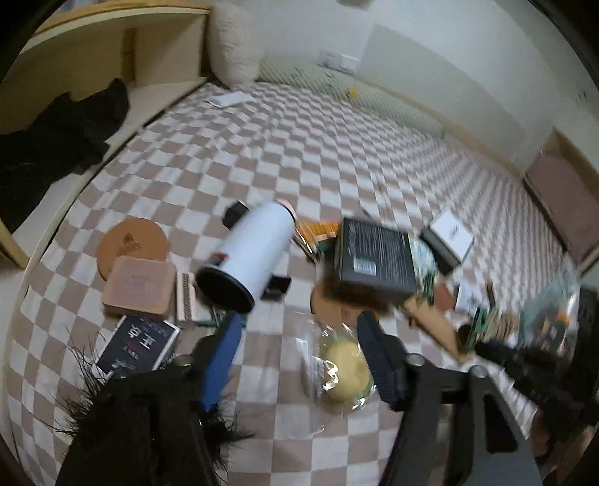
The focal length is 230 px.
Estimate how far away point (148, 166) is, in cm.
30.4
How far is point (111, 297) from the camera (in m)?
0.165
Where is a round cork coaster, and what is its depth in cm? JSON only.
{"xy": [136, 237], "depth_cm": 23.1}
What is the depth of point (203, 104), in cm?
47.3
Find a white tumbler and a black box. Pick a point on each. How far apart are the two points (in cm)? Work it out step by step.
White tumbler: at (236, 276), depth ≈ 19.5 cm
Black box: at (373, 255), depth ≈ 26.9 cm
Offset across the image ≈ 14.7 cm
Depth offset = 26.9 - 19.5 = 7.4 cm
Distance = √(offset across the image² + depth offset²) = √(14.7² + 7.4²) = 16.5 cm
